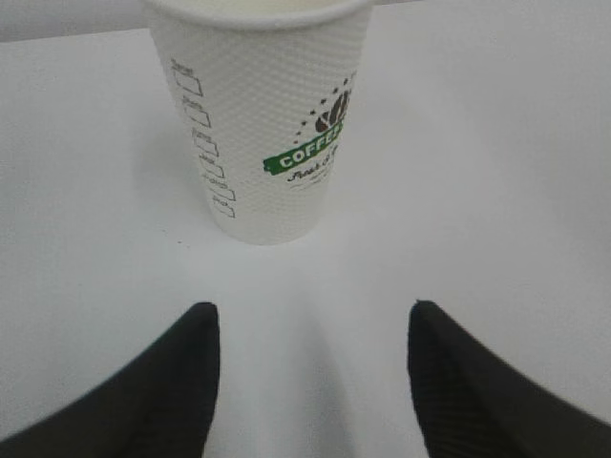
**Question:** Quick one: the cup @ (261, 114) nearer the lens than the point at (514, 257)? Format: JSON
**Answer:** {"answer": true}

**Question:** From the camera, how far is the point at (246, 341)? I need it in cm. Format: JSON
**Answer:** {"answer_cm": 19.1}

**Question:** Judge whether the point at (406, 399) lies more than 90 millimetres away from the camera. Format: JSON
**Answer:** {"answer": true}

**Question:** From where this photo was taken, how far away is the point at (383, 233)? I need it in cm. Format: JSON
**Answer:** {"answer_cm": 23.3}

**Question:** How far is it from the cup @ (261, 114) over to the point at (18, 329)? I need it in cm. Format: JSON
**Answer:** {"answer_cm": 13.2}

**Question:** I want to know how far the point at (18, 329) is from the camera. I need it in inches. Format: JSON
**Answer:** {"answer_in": 7.5}

